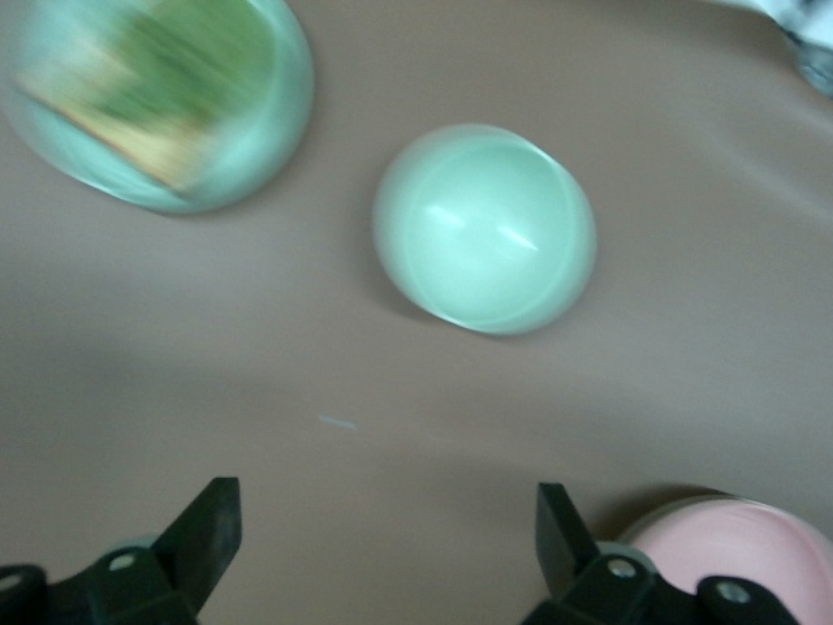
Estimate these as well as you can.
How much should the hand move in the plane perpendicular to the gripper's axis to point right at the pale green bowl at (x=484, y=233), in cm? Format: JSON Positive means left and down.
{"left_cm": -5.9, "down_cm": -10.7}

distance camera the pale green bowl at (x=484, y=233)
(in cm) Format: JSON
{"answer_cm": 38.6}

